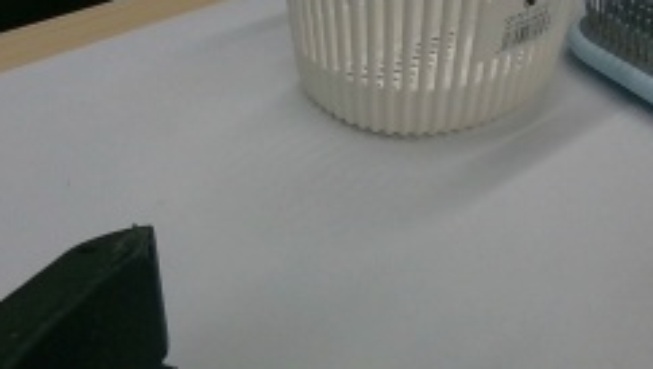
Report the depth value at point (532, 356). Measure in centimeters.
20.8 cm.
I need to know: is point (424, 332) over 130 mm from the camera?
Yes.
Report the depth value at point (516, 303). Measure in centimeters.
22.6 cm.
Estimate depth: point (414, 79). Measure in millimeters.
287 mm.
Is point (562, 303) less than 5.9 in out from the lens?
No.
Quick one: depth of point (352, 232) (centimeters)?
25.9 cm.
